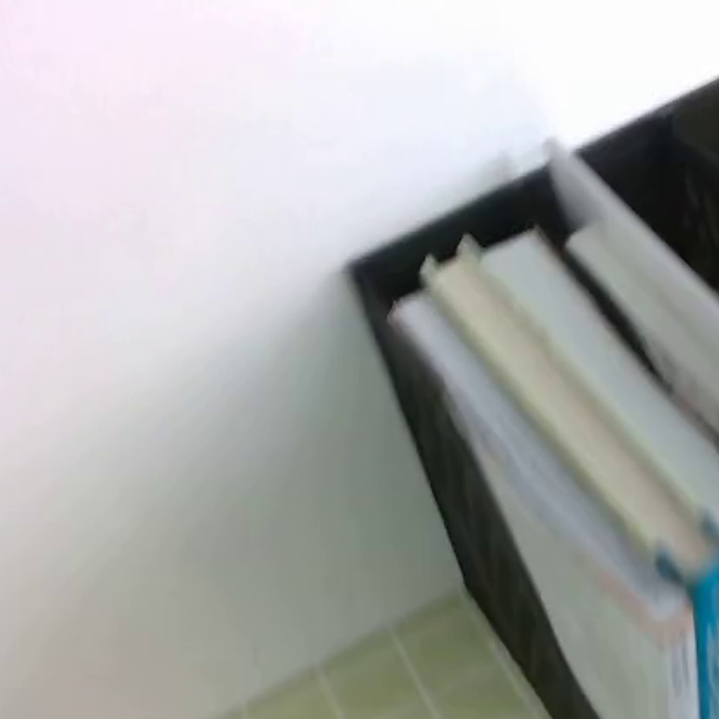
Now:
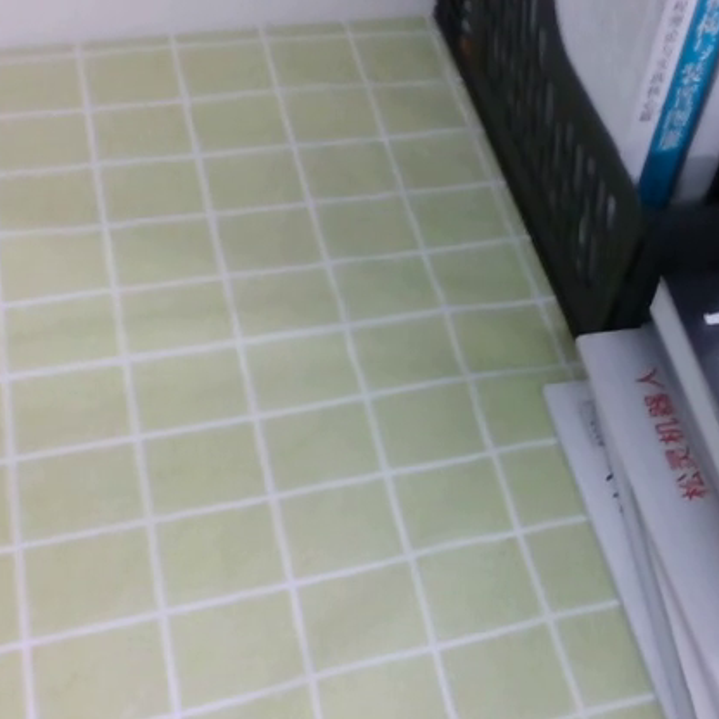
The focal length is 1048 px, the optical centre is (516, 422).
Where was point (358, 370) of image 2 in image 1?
out of view
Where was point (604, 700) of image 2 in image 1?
out of view
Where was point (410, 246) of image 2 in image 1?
out of view
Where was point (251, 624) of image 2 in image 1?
out of view
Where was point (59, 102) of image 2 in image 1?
out of view
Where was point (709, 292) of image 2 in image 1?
out of view
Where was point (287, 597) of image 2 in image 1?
out of view
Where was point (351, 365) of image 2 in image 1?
out of view
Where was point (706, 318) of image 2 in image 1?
out of view
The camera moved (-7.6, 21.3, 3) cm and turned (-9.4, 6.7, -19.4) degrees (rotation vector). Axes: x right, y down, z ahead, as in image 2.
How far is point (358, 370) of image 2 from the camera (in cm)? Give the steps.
Same point in image 1: out of view, so can't triangulate
Depth: about 48.9 cm
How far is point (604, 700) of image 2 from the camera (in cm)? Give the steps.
Same point in image 1: out of view, so can't triangulate
Depth: about 41.9 cm
